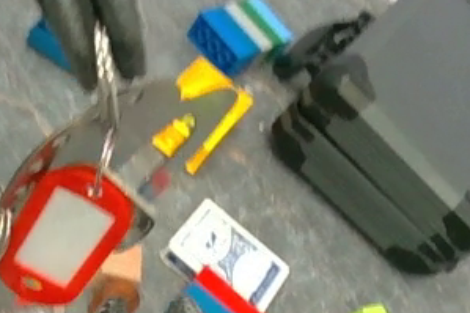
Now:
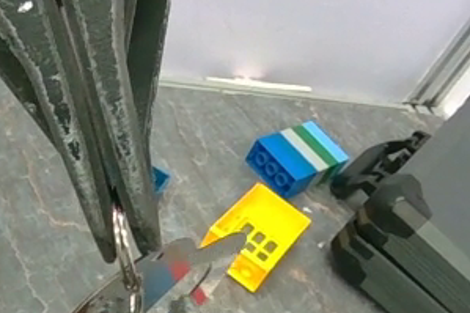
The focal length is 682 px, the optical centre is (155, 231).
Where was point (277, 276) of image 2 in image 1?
[217, 157]
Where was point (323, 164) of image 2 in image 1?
[266, 43]
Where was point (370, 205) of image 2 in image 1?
[314, 86]
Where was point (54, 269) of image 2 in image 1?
out of view
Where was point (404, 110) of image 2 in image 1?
out of view
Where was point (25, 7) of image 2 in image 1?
out of view
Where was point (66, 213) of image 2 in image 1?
out of view
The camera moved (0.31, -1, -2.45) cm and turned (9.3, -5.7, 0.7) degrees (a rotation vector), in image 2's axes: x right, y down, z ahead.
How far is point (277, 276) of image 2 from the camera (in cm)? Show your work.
In image 1: (217, 157)
Lens distortion: small
With the camera's turn undone = (217, 157) rotated by (-9.3, 5.7, -0.7) degrees = (286, 267)
Parallax in x = 286 − 277 = 9 px, too small to triangulate
Depth by eye ≈ 63.8 cm
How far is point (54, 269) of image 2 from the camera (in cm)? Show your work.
In image 1: out of view, so can't triangulate
Depth by eye ≈ 56.0 cm
